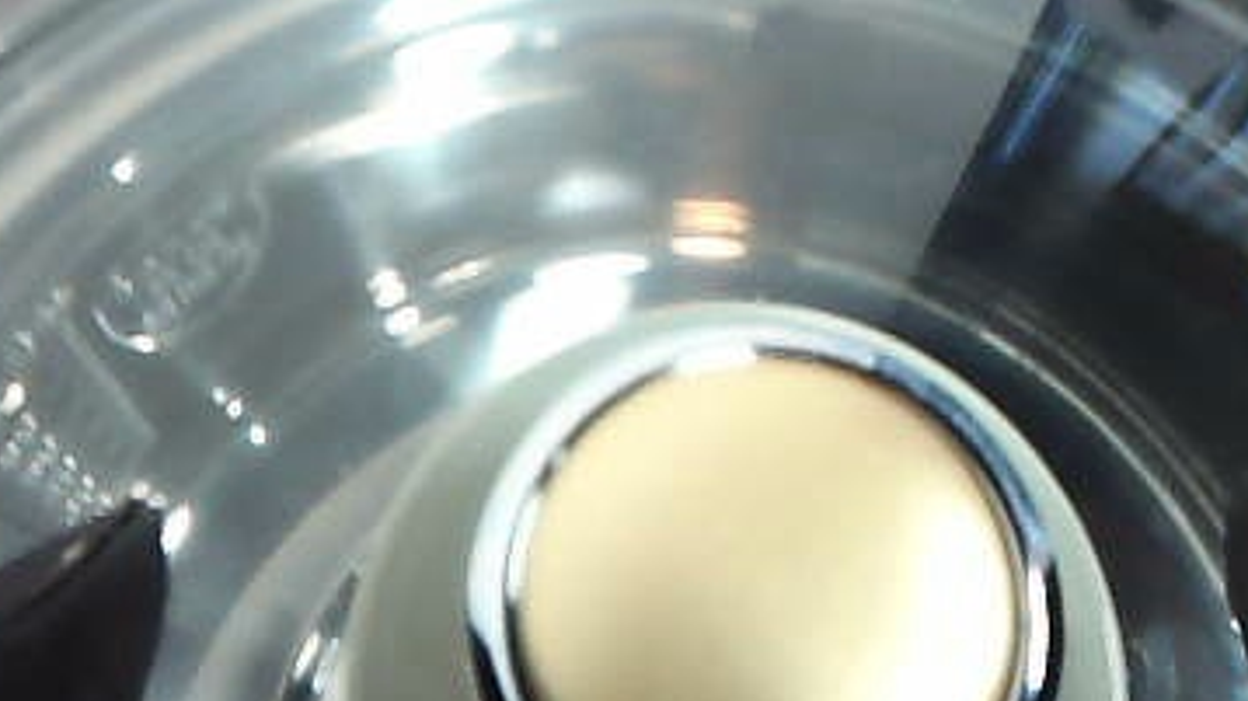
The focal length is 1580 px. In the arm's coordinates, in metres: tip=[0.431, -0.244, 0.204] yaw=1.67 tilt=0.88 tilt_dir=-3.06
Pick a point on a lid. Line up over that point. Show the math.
Lid: pixel (475, 95)
Going straight down, the gripper lands at: (697, 541)
Offset right in the picture ≈ -0.030 m
Offset up in the picture ≈ 0.087 m
Picture right, in the arm's axes = (cos(yaw), sin(yaw)) = (cos(1.67), sin(1.67)) = (-0.099, 0.995)
Picture up, in the arm's axes = (-sin(yaw), cos(yaw)) = (-0.995, -0.099)
Move = offset right · picture right + offset up · picture up = -0.030 · (-0.099, 0.995) + 0.087 · (-0.995, -0.099) = (-0.084, -0.038) m
Target = tip + move = (0.431, -0.244) + (-0.084, -0.038) = (0.347, -0.282) m
Distance to move = √((-0.084)² + (-0.038)²) = 0.092 m
Lined up already (within 0.02 m)? 0.092 ≥ 0.02, so no
